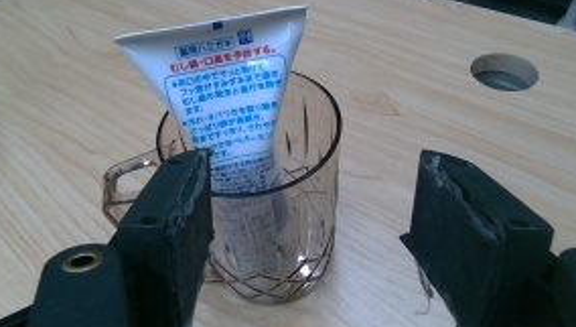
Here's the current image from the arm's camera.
Please determine how far apart the spot at pixel (333,13) and the white tube at pixel (228,98) are. I need it in metres.
Just about 0.315 meters.
What distance is the white tube at pixel (228,98) from the camera at (metres)?
0.151 meters, roughly.
How far is the spot at pixel (258,299) from where the picture was taken (metres)?
Looks like 0.232 meters.
How far is the spot at pixel (19,120) to the spot at pixel (63,55) (metres)?
Estimated: 0.094 meters.
What's the range from the camera to the spot at pixel (333,13) (metres)?
Roughly 0.433 meters.
